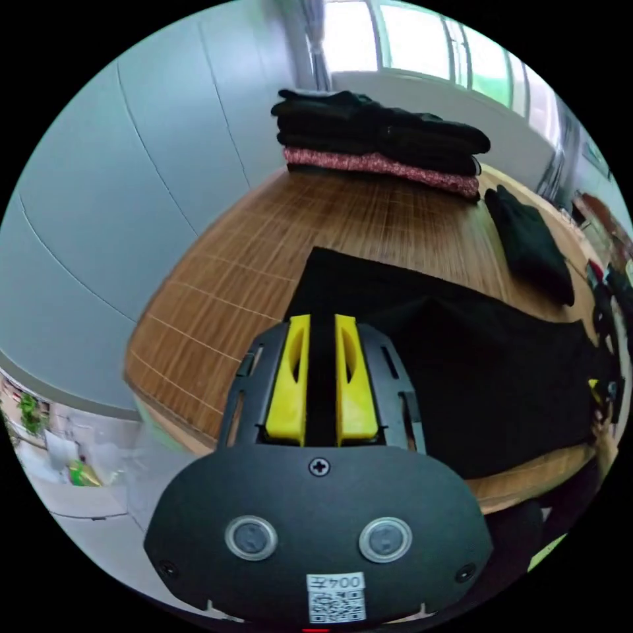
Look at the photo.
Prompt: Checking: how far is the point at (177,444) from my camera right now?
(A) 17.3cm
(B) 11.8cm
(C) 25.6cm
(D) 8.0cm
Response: (A)

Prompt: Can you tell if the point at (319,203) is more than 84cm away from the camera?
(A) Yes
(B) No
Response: (B)

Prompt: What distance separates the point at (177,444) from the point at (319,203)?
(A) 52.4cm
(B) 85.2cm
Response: (A)

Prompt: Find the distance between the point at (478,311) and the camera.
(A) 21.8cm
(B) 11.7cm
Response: (A)

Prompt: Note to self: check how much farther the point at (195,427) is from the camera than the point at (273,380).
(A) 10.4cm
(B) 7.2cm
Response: (A)

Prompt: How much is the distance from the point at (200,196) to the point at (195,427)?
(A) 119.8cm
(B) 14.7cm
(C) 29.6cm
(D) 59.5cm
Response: (A)

